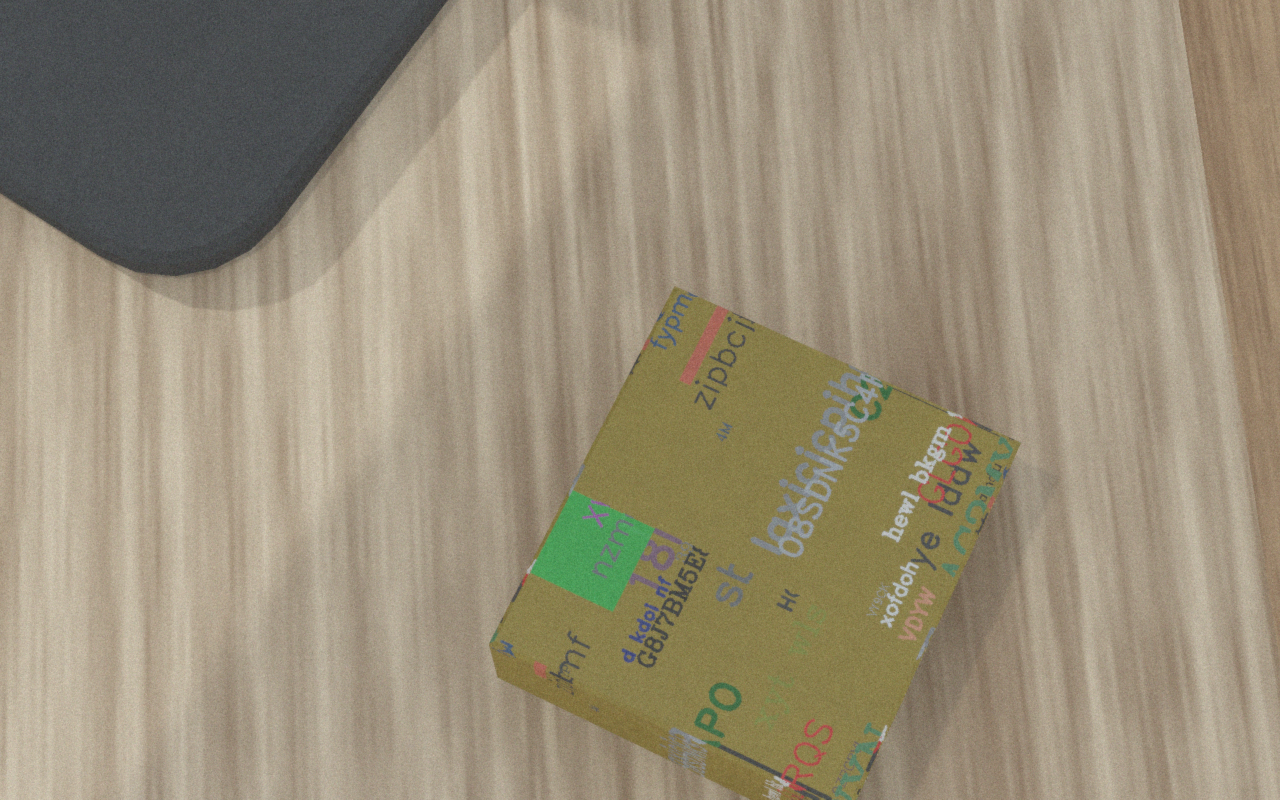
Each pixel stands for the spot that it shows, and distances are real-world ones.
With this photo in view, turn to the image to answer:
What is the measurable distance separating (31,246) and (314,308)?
0.194 feet

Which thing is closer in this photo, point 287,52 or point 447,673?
point 447,673

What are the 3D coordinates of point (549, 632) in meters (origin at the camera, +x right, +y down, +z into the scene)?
(-0.016, 0.042, 0.453)

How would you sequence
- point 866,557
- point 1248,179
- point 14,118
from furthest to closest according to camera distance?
point 1248,179 > point 14,118 > point 866,557

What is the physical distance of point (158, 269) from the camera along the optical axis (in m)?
0.502

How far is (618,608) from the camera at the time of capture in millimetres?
454

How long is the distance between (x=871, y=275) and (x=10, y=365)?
0.172 metres

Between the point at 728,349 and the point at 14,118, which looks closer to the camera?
the point at 728,349

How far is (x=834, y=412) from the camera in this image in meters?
0.466

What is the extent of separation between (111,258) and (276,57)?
0.053 metres

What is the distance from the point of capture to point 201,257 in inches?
19.65

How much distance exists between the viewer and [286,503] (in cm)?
49.1

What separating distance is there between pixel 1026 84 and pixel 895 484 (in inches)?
4.11

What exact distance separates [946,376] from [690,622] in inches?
3.23

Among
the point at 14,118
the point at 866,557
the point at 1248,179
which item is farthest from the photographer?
the point at 1248,179

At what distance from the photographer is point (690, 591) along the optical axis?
0.455m

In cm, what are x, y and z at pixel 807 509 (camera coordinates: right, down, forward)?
(3.1, 2.0, 46.0)

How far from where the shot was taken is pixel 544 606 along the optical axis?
45.4cm

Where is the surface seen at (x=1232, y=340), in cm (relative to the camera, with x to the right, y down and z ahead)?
(27.3, -2.7, 116.3)

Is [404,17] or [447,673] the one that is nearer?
[447,673]

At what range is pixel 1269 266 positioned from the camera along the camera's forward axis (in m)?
1.175

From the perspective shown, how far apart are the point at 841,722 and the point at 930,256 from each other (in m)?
0.107

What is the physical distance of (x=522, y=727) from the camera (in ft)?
1.564
